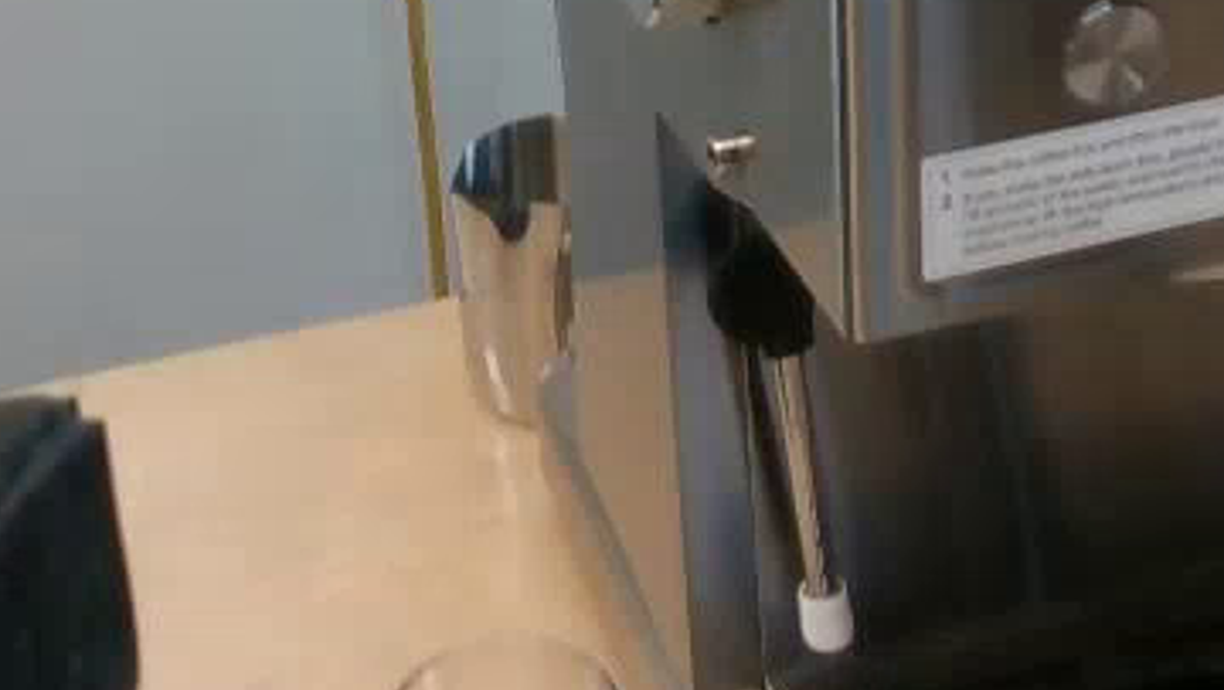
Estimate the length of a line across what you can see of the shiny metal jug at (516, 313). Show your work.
Actual size ≈ 10.8 cm
Edge pixels: (503, 122), (525, 424)
Apparent size = √((525 − 503)² + (424 − 122)²) = 303 px
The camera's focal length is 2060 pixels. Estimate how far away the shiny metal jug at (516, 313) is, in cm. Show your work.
Distance from the camera = focal length × actual size ÷ apparent size = 2060 × 10.8 ÷ 303 = 73.4 cm
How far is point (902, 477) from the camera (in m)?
0.519
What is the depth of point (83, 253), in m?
1.283
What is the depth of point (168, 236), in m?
1.295
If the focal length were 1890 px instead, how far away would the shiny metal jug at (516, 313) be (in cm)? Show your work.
Distance from the camera = focal length × actual size ÷ apparent size = 1890 × 10.8 ÷ 303 = 67.4 cm
